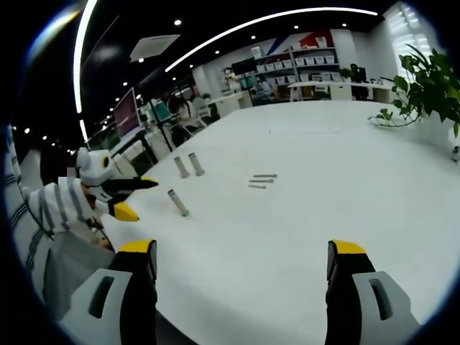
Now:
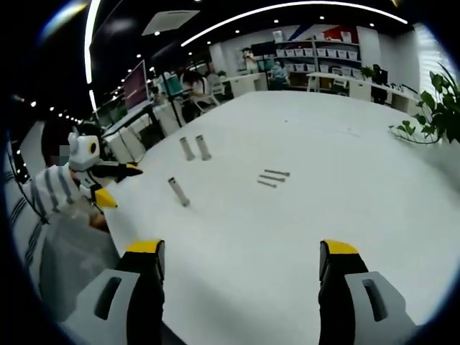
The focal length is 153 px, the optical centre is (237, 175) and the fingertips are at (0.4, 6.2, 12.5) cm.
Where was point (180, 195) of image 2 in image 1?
[179, 206]
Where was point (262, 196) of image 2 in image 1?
[254, 199]
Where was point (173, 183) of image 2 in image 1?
[172, 195]
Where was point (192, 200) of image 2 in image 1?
[191, 211]
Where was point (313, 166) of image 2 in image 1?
[298, 166]
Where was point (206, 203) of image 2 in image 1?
[204, 212]
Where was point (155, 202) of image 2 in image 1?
[157, 216]
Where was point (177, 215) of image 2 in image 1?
[178, 224]
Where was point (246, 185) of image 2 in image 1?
[238, 191]
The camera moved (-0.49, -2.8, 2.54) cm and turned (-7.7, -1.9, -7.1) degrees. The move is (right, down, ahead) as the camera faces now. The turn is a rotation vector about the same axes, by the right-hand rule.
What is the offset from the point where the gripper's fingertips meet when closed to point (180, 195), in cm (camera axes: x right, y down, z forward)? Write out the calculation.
In image 1: (179, 206)
Lens distortion: small
With the camera's turn undone = (179, 206) rotated by (7.7, 1.9, 7.1) degrees = (184, 178)
Disparity in y = 178 - 195 = -17 px
Pixels from centre = 178 - 175 = 3 px
Depth = (focal length * move down - pixels from centre * move ahead) / disparity = (153 * (-2.8) - 3 * 2.54) / (-17) = (-428.4 - 7.62) / (-17) = -436.02 / (-17) = 25.6 cm
Right of the camera ≈ -10.2 cm
Down from the camera ≈ 3.4 cm
From the fingertips = (right, down, depth) - fingertips = (-10.2, 3.4, 25.6) - (0.4, 6.2, 12.5) = (-10.6, -2.8, 13.1) cm
Between the fingers? no
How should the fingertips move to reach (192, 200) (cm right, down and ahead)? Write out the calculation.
In image 1: (191, 211)
Lens distortion: small
With the camera's turn undone = (191, 211) rotated by (7.7, 1.9, 7.1) degrees = (195, 184)
Disparity in y = 184 - 200 = -16 px
Pixels from centre = 184 - 175 = 9 px
Depth = (focal length * move down - pixels from centre * move ahead) / disparity = (153 * (-2.8) - 9 * 2.54) / (-16) = (-428.4 - 22.86) / (-16) = -451.26 / (-16) = 28.2 cm
Right of the camera ≈ -8.7 cm
Down from the camera ≈ 4.8 cm
From the fingertips = (right, down, depth) - fingertips = (-8.7, 4.8, 28.2) - (0.4, 6.2, 12.5) = (-9.1, -1.4, 15.7) cm
Between the fingers? no
